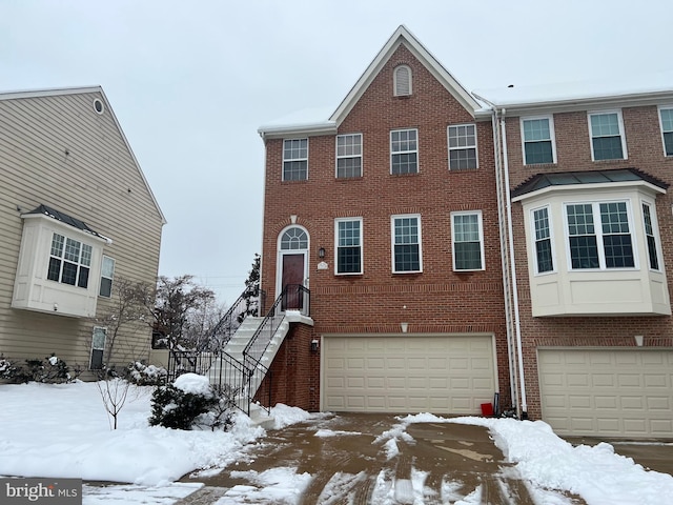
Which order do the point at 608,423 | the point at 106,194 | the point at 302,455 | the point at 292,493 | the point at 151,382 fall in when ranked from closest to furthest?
the point at 292,493 < the point at 302,455 < the point at 608,423 < the point at 151,382 < the point at 106,194

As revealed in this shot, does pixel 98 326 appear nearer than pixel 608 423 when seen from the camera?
No

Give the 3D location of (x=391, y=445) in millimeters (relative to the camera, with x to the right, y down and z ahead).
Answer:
(1005, 3512, 8703)

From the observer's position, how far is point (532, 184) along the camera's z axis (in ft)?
43.7

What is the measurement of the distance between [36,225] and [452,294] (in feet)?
41.4

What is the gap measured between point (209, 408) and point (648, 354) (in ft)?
35.9

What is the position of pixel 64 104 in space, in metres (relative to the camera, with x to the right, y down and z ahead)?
(-9.28, -5.05, 16.33)

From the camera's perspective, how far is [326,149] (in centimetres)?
1596

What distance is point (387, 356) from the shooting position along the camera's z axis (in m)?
14.3

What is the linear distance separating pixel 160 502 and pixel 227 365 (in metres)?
6.47

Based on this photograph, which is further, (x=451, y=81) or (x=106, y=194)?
(x=106, y=194)

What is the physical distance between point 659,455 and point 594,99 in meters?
9.34

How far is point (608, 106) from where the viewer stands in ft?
45.0

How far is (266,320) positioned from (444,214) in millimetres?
6270

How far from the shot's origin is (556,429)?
40.1 feet

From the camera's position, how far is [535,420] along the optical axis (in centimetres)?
1220

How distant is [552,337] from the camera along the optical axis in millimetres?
12539

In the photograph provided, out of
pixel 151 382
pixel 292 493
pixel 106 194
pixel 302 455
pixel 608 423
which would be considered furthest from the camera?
pixel 106 194

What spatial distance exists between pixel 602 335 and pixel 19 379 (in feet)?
52.2

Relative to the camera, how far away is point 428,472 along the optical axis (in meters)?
6.88

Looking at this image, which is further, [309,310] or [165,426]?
[309,310]

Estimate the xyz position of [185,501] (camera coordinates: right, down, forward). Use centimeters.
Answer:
(-169, 279, 537)

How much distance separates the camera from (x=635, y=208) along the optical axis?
12078mm
